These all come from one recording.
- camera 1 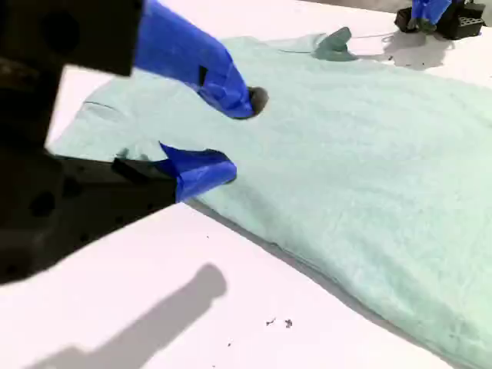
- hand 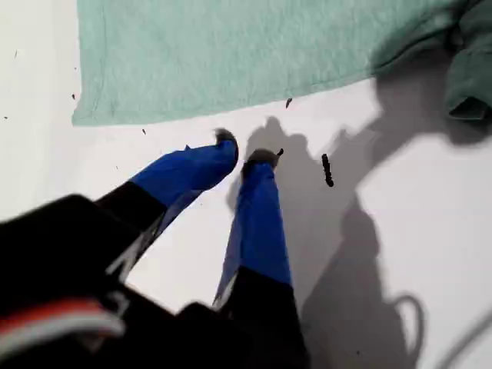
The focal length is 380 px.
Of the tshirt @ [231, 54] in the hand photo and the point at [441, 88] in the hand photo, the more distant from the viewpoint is the tshirt @ [231, 54] in the hand photo.
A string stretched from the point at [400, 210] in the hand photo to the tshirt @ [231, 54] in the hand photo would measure 11.5 cm.
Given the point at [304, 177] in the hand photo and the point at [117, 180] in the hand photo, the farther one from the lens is the point at [117, 180] in the hand photo.
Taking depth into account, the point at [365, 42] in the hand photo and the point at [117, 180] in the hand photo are 17.6 cm apart.
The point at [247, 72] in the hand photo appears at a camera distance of 19.5 cm.
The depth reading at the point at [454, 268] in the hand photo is 16.0 cm.
